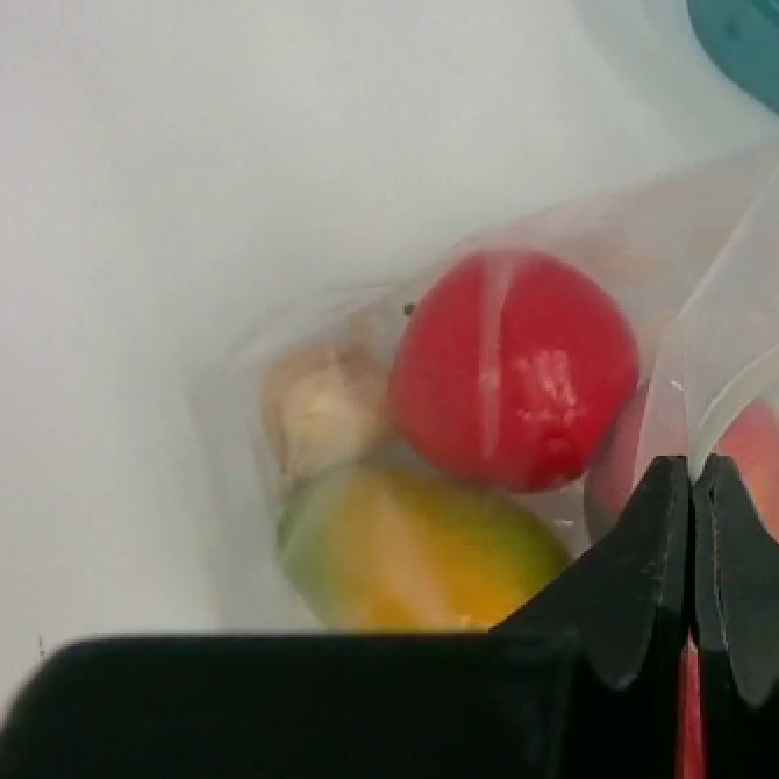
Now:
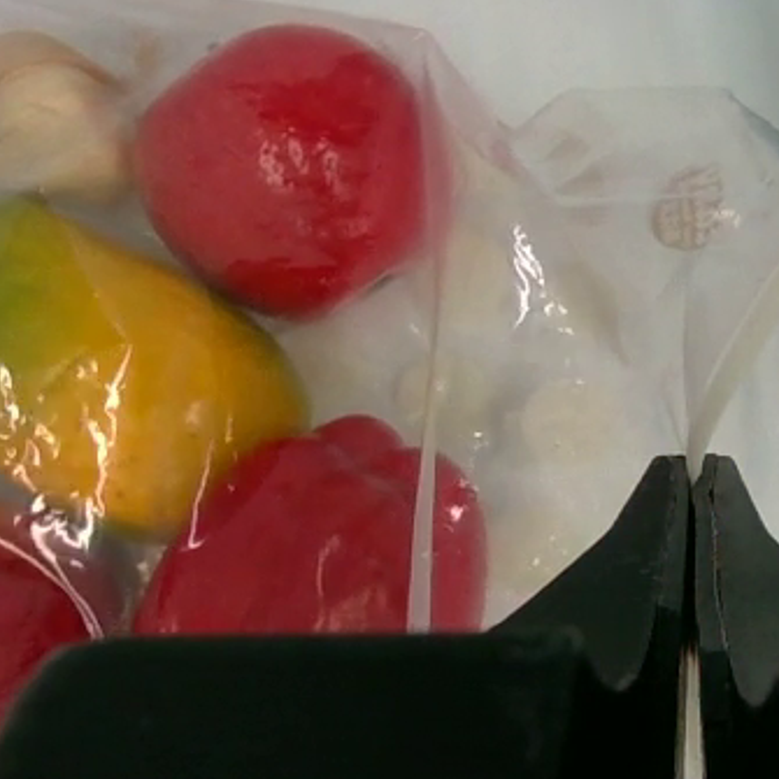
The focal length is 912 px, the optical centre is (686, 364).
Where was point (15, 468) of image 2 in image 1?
hidden
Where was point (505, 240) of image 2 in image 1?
hidden
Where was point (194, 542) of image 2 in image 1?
hidden
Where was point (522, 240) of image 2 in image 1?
hidden
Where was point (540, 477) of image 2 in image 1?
hidden
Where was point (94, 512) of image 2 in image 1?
hidden
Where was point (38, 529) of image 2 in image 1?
hidden
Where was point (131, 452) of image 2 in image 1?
hidden
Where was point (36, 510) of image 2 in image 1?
hidden
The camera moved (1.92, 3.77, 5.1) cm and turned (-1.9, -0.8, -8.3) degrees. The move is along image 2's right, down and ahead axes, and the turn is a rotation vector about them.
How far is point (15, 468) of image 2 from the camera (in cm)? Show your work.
In image 1: hidden, so can't triangulate
Depth by eye ≈ 18.7 cm
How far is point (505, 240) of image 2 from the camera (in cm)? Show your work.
In image 1: hidden, so can't triangulate
Depth by eye ≈ 28.4 cm
